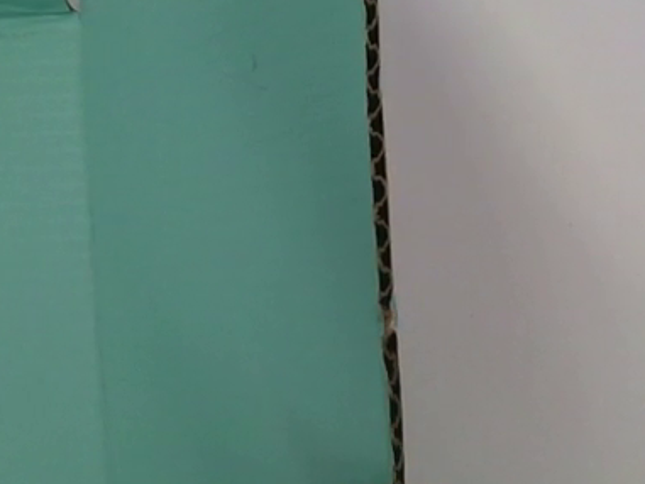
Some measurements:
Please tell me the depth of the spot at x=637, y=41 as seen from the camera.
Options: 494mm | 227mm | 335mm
335mm
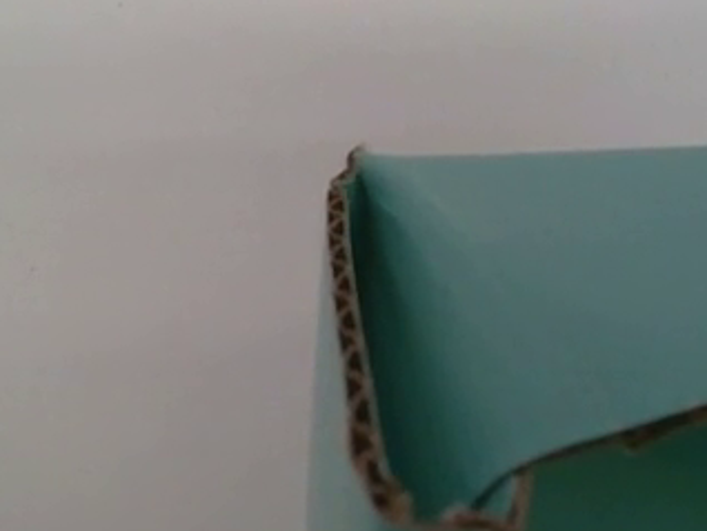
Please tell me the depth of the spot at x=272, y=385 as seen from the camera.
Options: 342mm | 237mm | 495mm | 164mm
237mm
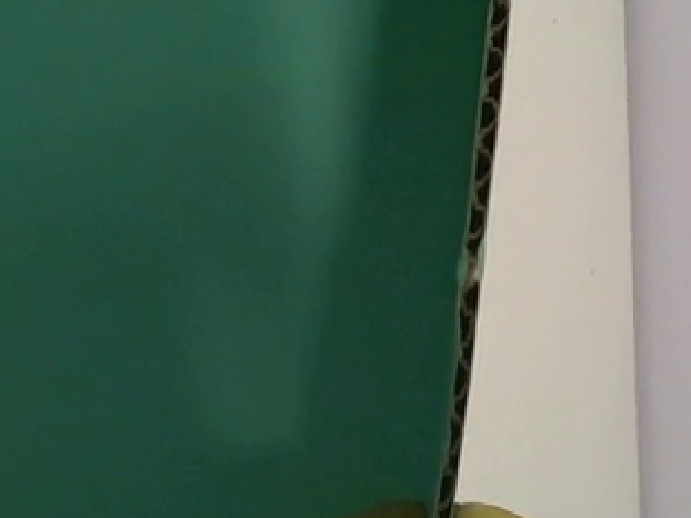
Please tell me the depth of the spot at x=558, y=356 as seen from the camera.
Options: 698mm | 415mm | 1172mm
415mm
